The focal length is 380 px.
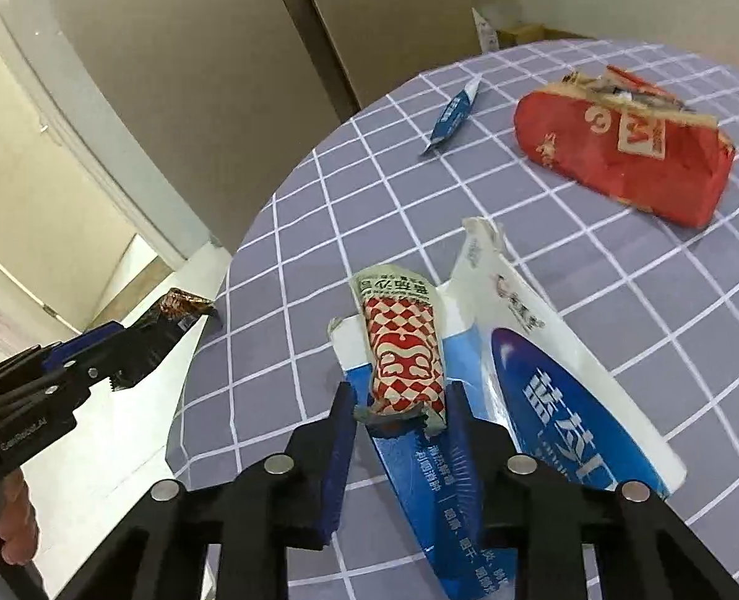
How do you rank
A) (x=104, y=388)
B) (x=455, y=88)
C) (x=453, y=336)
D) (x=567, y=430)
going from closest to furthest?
(x=567, y=430) < (x=453, y=336) < (x=455, y=88) < (x=104, y=388)

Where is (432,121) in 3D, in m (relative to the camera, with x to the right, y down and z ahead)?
(0.044, -0.130, 0.254)

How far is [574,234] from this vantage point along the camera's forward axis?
16.0 cm

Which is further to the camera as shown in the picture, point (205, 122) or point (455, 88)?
point (205, 122)

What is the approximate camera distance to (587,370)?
0.10 m

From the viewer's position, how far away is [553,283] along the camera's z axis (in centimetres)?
15.0

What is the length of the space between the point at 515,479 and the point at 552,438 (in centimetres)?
3.8

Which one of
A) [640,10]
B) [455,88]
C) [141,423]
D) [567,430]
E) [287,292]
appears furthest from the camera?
[141,423]

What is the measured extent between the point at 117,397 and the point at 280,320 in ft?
5.00

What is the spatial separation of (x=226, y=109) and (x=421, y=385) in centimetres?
78.2

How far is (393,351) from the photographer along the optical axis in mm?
122

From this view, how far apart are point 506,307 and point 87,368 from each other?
7.45 inches

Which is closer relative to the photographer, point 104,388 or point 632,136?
point 632,136

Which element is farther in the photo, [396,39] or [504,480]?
[396,39]

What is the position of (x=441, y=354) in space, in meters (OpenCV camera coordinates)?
(0.024, 0.018, 0.128)

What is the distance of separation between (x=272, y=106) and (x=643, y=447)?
0.86 metres

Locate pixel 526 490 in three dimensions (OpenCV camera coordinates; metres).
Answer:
(0.031, 0.039, 0.066)

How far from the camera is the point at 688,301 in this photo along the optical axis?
119 millimetres

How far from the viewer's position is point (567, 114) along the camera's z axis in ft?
0.54

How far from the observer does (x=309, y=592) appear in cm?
11.2

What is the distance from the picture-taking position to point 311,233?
22.6 cm

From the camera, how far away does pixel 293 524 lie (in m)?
0.06

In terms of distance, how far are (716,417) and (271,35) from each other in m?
0.86
